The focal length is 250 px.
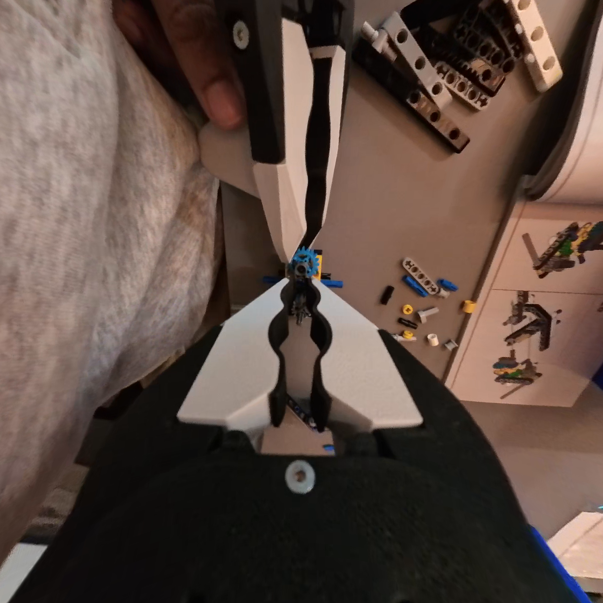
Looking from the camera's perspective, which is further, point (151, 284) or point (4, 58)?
point (151, 284)

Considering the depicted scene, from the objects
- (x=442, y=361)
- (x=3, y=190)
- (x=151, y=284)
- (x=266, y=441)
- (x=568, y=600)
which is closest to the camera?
(x=568, y=600)

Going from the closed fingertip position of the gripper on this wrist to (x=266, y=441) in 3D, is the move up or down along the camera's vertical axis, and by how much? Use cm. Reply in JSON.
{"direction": "down", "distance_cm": 17.8}

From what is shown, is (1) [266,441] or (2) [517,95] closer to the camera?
(2) [517,95]

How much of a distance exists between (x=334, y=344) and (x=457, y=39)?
0.173m

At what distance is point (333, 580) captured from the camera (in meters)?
0.038

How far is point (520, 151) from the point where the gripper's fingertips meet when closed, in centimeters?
16.0

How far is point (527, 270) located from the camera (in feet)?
0.619

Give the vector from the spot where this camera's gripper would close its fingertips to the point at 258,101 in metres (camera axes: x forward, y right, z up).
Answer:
(-0.068, -0.014, 0.053)

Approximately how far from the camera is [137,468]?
0.054 meters

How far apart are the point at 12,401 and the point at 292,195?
4.62 inches

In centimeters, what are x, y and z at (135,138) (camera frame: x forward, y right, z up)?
(10.5, -6.9, 6.8)

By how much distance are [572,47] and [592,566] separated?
2.179 feet

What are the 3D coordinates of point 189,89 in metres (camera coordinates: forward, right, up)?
(0.133, -0.059, 0.111)

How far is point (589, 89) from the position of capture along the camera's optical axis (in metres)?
0.128

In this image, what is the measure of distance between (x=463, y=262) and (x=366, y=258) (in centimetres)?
7.3

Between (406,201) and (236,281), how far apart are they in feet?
0.466

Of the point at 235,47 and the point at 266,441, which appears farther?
the point at 266,441

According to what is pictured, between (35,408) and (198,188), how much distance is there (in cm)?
13.4

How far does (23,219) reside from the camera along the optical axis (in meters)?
0.064

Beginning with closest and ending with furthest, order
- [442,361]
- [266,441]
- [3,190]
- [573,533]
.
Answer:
[3,190]
[442,361]
[266,441]
[573,533]

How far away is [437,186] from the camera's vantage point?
0.171 m

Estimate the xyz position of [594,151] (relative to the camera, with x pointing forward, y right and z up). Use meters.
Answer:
(0.134, 0.155, 0.080)

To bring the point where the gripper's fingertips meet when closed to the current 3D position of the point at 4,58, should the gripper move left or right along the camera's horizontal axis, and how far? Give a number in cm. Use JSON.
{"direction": "left", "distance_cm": 6.8}

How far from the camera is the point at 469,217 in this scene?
17.8 cm

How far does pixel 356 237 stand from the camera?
18.9 cm

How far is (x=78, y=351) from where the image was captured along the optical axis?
0.304 ft
